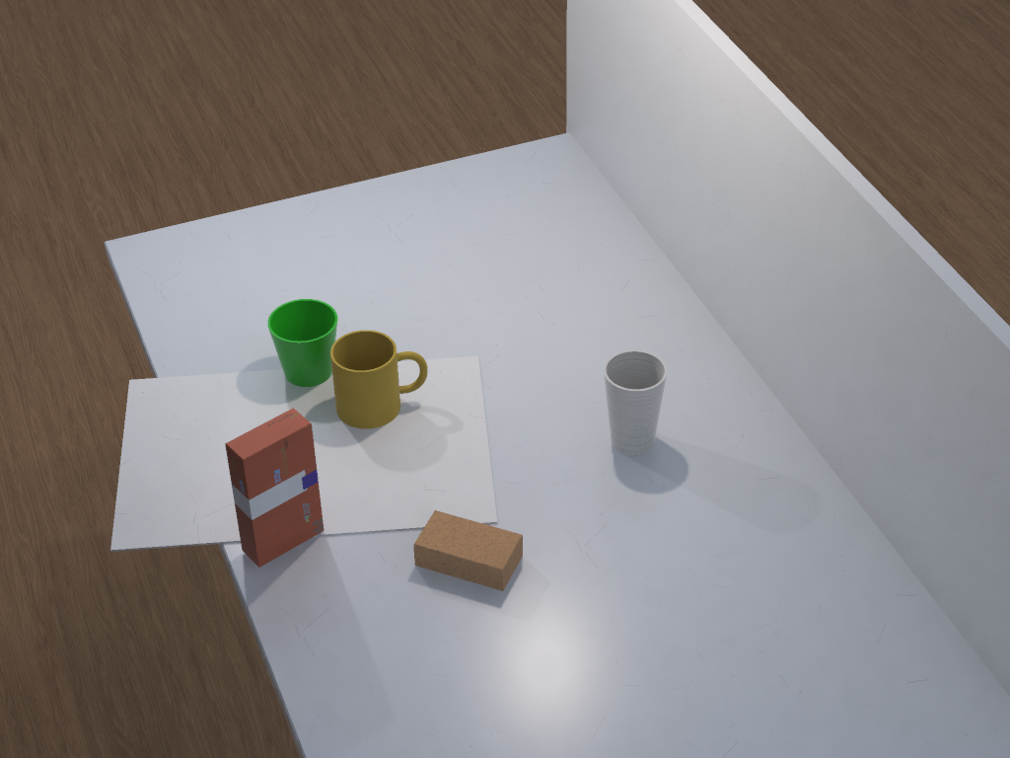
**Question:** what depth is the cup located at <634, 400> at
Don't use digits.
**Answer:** seven feet

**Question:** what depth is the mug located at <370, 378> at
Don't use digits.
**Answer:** seven feet

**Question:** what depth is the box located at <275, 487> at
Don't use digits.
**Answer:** seven feet

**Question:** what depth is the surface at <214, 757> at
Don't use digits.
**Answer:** nine feet

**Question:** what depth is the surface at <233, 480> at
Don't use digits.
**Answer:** seven feet

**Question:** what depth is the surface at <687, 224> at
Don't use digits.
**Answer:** eight feet

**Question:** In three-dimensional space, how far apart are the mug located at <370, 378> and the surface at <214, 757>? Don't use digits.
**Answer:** three feet

